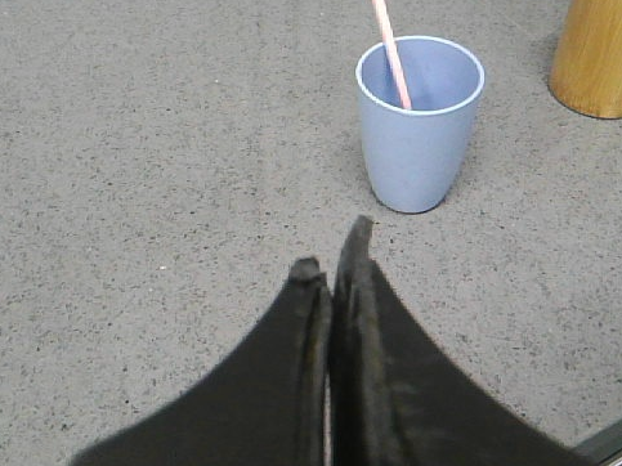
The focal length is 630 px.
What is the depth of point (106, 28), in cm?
61.2
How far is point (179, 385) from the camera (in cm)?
35.7
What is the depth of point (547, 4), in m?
0.63
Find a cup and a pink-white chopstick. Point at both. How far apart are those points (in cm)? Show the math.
Cup: at (414, 149), depth ~ 38.3 cm
Pink-white chopstick: at (390, 48), depth ~ 40.1 cm
Offset across the image ~ 6.6 cm
Depth offset = 40.1 - 38.3 = 1.8 cm
Total distance = sqrt(offset across the image**2 + depth offset**2) = sqrt(6.6**2 + 1.8**2) = 6.8 cm
